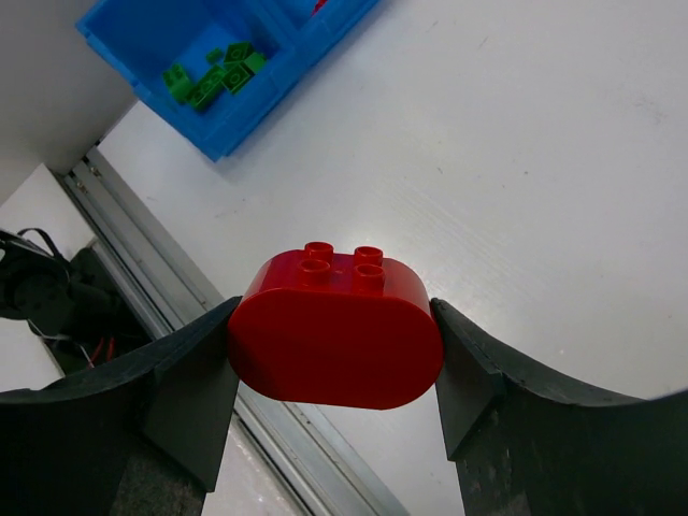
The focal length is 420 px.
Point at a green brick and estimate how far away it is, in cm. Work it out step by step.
Position in the image: (238, 75)
Edge pixels: (226, 87), (245, 67)
Size in the image = sqrt((245 - 226)**2 + (87 - 67)**2) = 28 px
Actual size ~ 3.5 cm
Distance from the camera = focal length * actual size / size in the image = 420 * 3.5 / 28 = 52.5 cm
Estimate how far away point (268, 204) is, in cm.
45.7
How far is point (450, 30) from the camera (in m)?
0.454
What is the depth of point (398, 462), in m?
0.332
